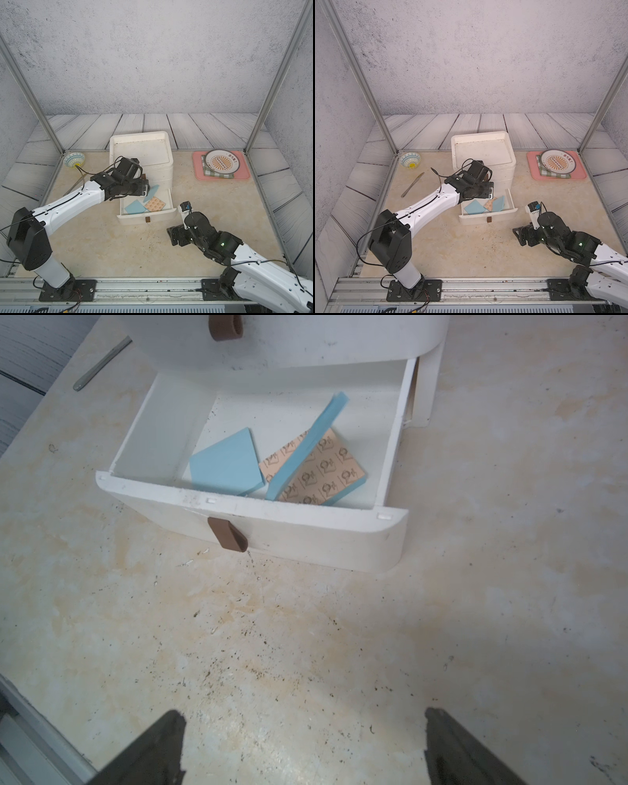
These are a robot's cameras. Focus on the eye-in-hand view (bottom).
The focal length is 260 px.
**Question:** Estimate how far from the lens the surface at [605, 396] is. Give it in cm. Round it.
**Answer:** It's 22cm away.

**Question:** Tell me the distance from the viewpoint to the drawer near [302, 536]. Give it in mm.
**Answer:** It's roughly 185mm from the lens.

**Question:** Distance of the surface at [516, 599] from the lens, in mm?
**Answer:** The surface at [516, 599] sits about 190mm away.

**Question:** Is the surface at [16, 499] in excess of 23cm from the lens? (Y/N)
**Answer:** Y

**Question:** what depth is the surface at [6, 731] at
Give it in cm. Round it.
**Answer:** I'd say 26cm.

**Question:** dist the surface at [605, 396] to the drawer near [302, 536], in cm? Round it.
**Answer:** Somewhere around 27cm.

